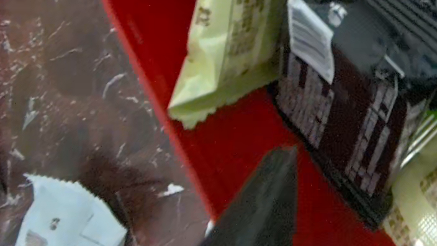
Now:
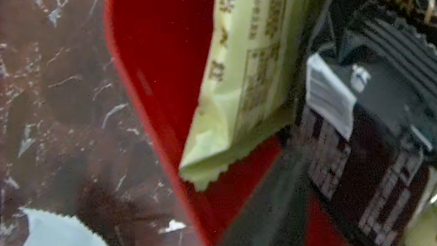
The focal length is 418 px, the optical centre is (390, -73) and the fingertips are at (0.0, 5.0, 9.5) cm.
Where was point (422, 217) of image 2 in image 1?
[406, 165]
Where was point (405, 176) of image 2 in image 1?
[384, 113]
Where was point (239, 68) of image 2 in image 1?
[225, 13]
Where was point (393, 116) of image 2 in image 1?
[369, 50]
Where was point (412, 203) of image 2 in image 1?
[392, 141]
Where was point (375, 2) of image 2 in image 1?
out of view
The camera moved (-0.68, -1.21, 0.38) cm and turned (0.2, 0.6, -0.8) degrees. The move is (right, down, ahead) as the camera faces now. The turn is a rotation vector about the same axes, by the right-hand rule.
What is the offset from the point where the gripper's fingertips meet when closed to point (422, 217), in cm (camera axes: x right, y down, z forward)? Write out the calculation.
Match in image 1: (406, 165)
Lens distortion: small
Corrected for the turn = (406, 165) rotated by (-0.2, -0.6, 0.8) degrees = (398, 167)
Shift in y = 167 - 217 = -50 px
Pixels from centre = 167 - (-73) = 240 px
Depth = (focal length · move down - pixels from centre · move ahead) / shift = (418 · (-1.21) - 240 · 0.38) / (-50) = (-505.78 - 91.2) / (-50) = -596.98 / (-50) = 11.9 cm
Right of the camera ≈ 0.9 cm
Down from the camera ≈ 7.7 cm
Offset = (right, down, depth) - fingertips = (0.9, 7.7, 11.9) - (0.0, 5.0, 9.5) = (0.9, 2.7, 2.4) cm
Between the fingers? no
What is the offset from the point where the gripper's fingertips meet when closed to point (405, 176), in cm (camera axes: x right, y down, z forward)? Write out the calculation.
Match in image 1: (384, 113)
Lens distortion: small
Corrected for the turn = (384, 113) rotated by (-0.2, -0.6, 0.8) degrees = (377, 115)
Shift in y = 115 - 176 = -61 px
Pixels from centre = 115 - (-73) = 188 px
Depth = (focal length · move down - pixels from centre · move ahead) / shift = (418 · (-1.21) - 188 · 0.38) / (-61) = (-505.78 - 71.44) / (-61) = -577.22 / (-61) = 9.5 cm
Right of the camera ≈ 0.4 cm
Down from the camera ≈ 5.3 cm
Offset = (right, down, depth) - fingertips = (0.4, 5.3, 9.5) - (0.0, 5.0, 9.5) = (0.4, 0.3, 0.0) cm
Between the fingers? yes
